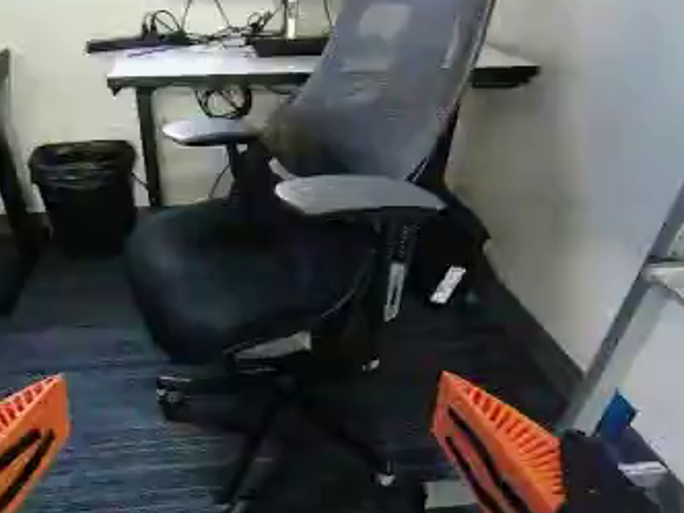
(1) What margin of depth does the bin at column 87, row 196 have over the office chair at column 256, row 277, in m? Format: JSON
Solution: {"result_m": 0.81}
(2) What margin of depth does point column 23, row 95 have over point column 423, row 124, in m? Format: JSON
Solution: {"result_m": 0.82}
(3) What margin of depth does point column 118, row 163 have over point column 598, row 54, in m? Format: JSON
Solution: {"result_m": 0.36}
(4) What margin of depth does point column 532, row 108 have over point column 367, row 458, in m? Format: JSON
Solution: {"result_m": 0.47}
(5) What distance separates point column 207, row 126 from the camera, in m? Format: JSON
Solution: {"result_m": 1.10}
